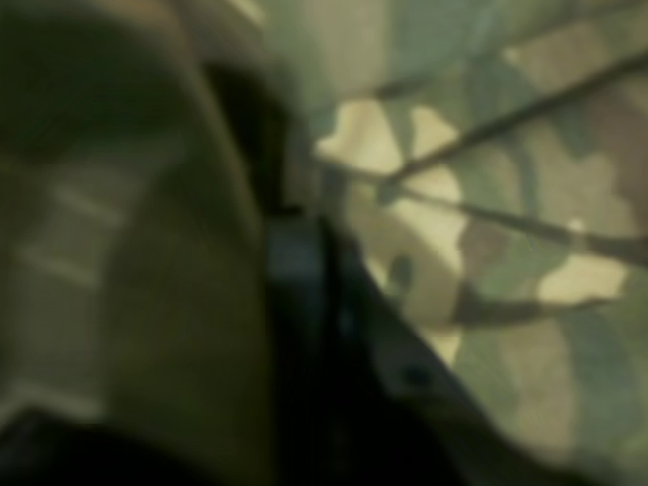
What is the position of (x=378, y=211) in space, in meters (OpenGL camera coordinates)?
(0.009, 0.005, -0.131)

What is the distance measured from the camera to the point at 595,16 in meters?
0.145

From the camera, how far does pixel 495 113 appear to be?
13.4cm

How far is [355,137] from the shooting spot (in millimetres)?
129

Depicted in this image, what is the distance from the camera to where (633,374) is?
0.512 feet

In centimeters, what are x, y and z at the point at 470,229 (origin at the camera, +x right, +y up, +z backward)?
(2.6, 0.2, -13.4)

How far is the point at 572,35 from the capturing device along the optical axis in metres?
0.144

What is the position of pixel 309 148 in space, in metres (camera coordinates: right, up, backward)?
(-0.003, 0.016, -0.129)

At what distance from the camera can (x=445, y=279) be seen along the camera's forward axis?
134 mm

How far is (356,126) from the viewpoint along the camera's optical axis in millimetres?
128

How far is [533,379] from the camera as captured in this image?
5.60 inches

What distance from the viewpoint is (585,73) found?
0.144m
